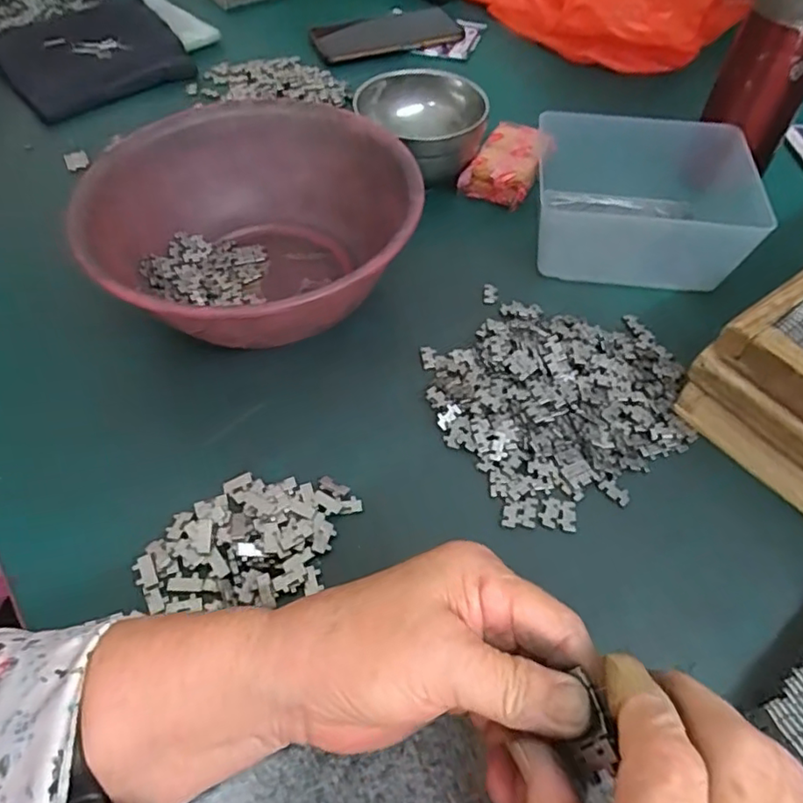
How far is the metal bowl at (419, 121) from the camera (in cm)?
50.5
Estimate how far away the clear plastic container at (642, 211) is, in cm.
46.2
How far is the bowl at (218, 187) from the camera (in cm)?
40.9
